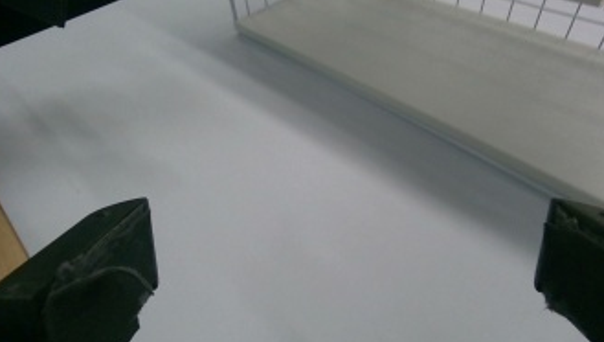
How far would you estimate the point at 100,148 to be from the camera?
0.317 m

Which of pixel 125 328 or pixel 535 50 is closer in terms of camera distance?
pixel 125 328

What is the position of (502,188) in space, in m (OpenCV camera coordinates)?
(0.125, 0.011, 0.245)

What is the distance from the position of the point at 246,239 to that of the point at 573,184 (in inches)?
7.55

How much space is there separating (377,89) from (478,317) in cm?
17.6

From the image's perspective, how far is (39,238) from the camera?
26.1 centimetres

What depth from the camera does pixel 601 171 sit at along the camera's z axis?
0.744 ft

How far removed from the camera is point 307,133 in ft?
0.990

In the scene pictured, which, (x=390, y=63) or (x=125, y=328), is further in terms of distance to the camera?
(x=390, y=63)

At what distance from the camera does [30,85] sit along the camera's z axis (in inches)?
15.32

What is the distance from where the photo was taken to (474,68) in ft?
1.014

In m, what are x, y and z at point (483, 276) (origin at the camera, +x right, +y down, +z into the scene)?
(0.096, 0.056, 0.207)

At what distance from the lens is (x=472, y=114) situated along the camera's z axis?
0.894 feet

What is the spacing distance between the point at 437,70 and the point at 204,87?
197 millimetres

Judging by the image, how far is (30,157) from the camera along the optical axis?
317 mm

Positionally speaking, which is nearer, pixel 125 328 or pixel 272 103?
pixel 125 328

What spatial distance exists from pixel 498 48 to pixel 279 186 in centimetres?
21.3

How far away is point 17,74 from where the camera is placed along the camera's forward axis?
1.331 feet

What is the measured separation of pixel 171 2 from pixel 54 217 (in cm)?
31.6

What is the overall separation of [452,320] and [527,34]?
26.3 cm

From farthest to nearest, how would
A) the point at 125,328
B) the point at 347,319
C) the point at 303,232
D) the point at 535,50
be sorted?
the point at 535,50 > the point at 303,232 > the point at 347,319 > the point at 125,328

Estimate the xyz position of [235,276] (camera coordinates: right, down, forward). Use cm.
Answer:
(-3.8, 6.0, 22.6)

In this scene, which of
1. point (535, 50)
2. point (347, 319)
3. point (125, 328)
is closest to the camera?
point (125, 328)
